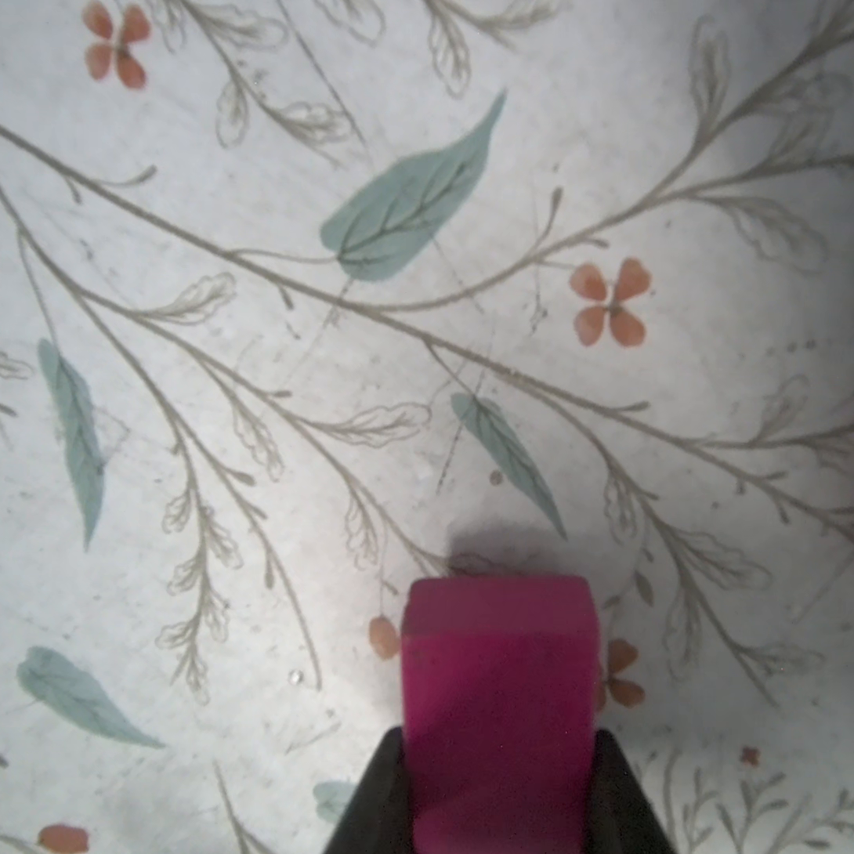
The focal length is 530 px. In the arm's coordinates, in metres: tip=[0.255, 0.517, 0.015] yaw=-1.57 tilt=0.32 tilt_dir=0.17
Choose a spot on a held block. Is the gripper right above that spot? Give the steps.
Held block: pixel (497, 734)
Going straight down, the gripper lands at: (508, 760)
Gap right in the image ≈ -0.001 m
Gap up in the image ≈ 0.015 m
Image right, in the arm's axes = (cos(yaw), sin(yaw)) = (cos(-1.57), sin(-1.57)) = (0.001, -1.000)
Image up, in the arm's axes = (-sin(yaw), cos(yaw)) = (1.000, 0.001)
Move = gap right * image right + gap up * image up = -0.001 * (0.001, -1.000) + 0.015 * (1.000, 0.001) = (0.015, 0.001) m
Goal = tip + move = (0.255, 0.517) + (0.015, 0.001) = (0.270, 0.518) m
Length of the move = sqrt(0.015^2 + 0.001^2) = 0.015 m
Lined up (within 0.02 m)? 0.015 < 0.02, so yes
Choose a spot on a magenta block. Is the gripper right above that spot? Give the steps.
Magenta block: pixel (497, 677)
Going straight down, the gripper lands at: (508, 760)
Gap right in the image ≈ -0.001 m
Gap up in the image ≈ 0.024 m
Image right, in the arm's axes = (cos(yaw), sin(yaw)) = (cos(-1.57), sin(-1.57)) = (0.001, -1.000)
Image up, in the arm's axes = (-sin(yaw), cos(yaw)) = (1.000, 0.001)
Move = gap right * image right + gap up * image up = -0.001 * (0.001, -1.000) + 0.024 * (1.000, 0.001) = (0.024, 0.001) m
Goal = tip + move = (0.255, 0.517) + (0.024, 0.001) = (0.279, 0.518) m
Length of the move = sqrt(0.024^2 + 0.001^2) = 0.024 m
Lined up (within 0.02 m)? 0.024 >= 0.02, so no
